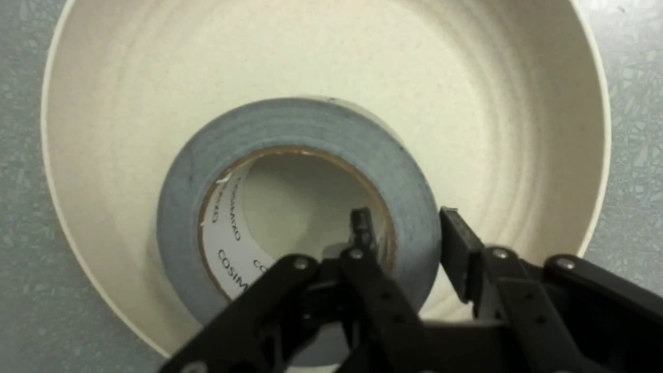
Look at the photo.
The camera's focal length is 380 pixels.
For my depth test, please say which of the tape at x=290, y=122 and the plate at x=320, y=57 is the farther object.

It's the plate.

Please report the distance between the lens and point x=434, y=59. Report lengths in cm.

Its depth is about 18.2 centimeters.

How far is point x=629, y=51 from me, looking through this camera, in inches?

Close to 7.0 inches.

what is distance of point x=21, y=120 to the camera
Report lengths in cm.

The camera is 21.4 centimeters from point x=21, y=120.

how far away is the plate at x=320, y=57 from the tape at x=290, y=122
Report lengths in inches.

About 2.4 inches apart.

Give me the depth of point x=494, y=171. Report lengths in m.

Roughly 0.187 meters from the viewpoint.

